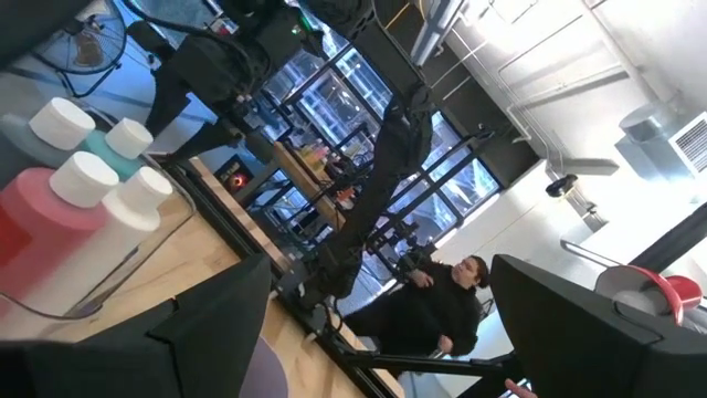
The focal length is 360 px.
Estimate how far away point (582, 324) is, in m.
0.071
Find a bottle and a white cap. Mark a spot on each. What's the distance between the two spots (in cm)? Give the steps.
Bottle: at (40, 139), depth ≈ 22.7 cm
White cap: at (62, 125), depth ≈ 22.7 cm
Difference in the image plane ≈ 1.7 cm
Depth difference = 22.7 − 22.7 = 0.0 cm
Distance = √(difference in the image plane² + depth difference²) = √(1.7² + 0.0²) = 1.7 cm
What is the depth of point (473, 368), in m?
0.676
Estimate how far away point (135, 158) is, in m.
0.299
